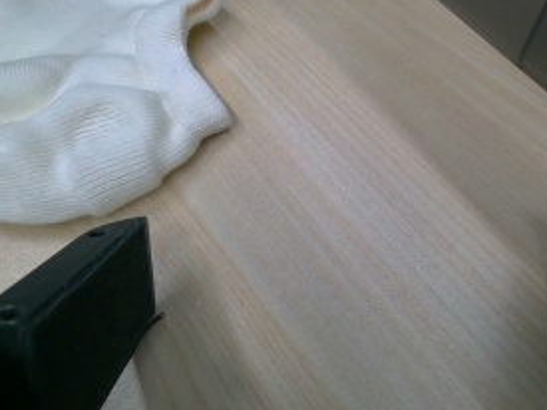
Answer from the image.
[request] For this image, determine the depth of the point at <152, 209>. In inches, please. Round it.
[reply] 4 in
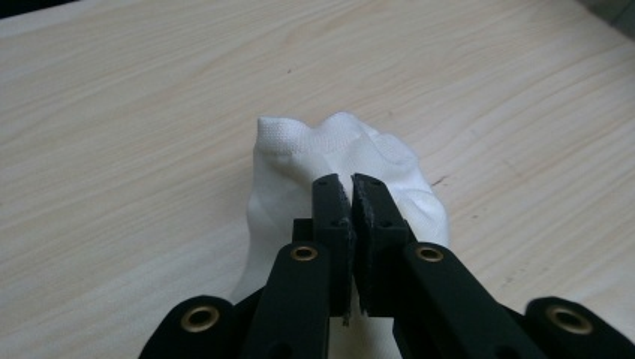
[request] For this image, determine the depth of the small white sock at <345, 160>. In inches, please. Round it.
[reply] 5 in
